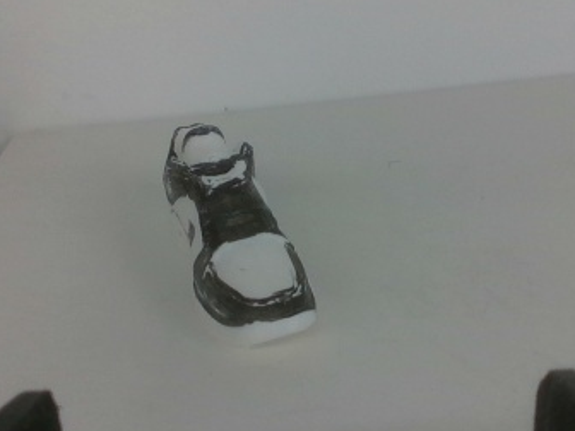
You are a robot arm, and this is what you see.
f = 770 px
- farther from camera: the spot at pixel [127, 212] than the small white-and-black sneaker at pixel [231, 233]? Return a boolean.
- true
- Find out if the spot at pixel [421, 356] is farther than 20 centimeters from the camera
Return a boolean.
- true
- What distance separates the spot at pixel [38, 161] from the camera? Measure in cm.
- ~60.7 centimeters
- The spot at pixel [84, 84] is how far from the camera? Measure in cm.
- ~63.6 centimeters
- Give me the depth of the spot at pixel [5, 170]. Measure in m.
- ~0.596 meters
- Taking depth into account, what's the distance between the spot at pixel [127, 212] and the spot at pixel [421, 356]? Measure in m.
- ~0.237 meters
